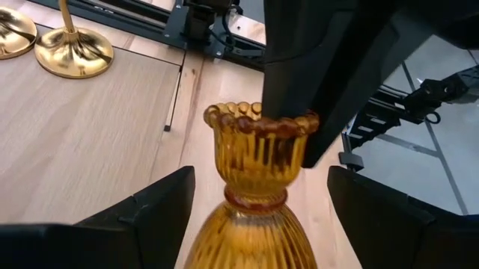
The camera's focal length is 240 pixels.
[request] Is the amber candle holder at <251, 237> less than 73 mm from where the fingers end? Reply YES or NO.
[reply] YES
